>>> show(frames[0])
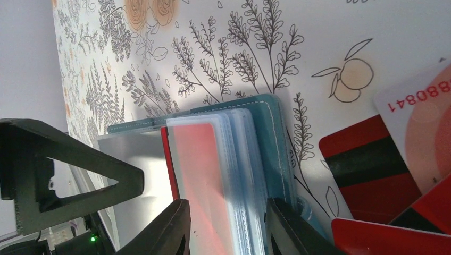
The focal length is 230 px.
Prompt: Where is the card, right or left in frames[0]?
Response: Right

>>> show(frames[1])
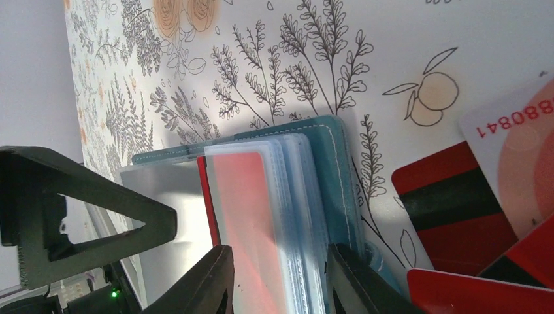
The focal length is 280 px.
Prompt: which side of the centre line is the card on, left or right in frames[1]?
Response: Right

